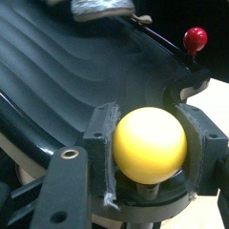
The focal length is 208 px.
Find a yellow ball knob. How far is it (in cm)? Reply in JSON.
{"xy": [151, 143], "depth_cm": 8.2}
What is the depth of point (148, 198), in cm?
11.0
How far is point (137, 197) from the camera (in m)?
0.10
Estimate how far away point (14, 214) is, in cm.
6.2
